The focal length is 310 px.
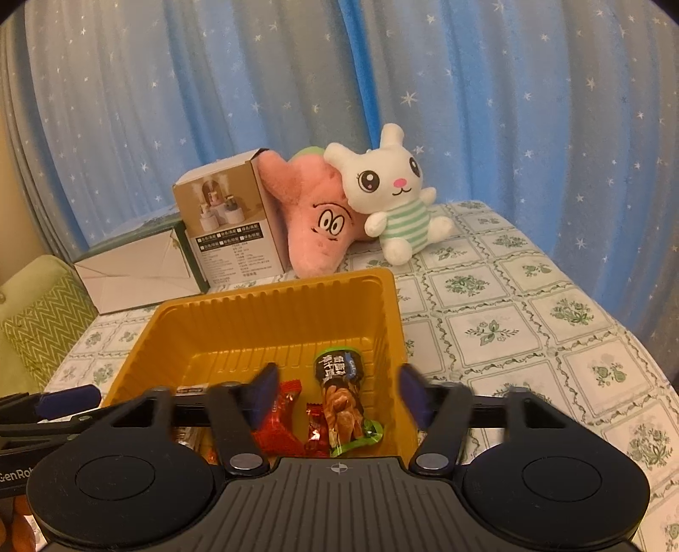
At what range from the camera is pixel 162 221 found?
1.539 feet

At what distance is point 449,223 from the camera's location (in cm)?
41.7

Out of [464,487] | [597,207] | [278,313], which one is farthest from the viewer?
[597,207]

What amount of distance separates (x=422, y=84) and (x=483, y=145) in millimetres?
188

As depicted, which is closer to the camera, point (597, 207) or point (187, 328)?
point (187, 328)

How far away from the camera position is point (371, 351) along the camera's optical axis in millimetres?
308

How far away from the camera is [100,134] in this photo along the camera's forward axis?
71.8cm

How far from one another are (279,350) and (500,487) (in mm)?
308

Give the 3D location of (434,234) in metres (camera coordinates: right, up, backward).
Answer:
(0.135, 0.083, -0.428)

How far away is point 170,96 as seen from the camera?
61.9 cm

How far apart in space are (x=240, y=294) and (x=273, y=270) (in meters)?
0.170

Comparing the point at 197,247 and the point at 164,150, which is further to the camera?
the point at 164,150

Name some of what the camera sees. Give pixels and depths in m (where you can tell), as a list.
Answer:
- small candy (315, 429): 0.235 m
- green cushion (42, 323)
- red packet (279, 429): 0.227 m
- tray (271, 314): 0.325 m
- dark nut packet (339, 381): 0.251 m

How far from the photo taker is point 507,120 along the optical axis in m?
0.520

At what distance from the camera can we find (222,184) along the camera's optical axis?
41.1 cm

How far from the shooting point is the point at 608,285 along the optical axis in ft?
2.028

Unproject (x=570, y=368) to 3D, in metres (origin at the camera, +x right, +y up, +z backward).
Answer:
(0.215, -0.070, -0.232)

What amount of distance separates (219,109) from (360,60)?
0.376 meters
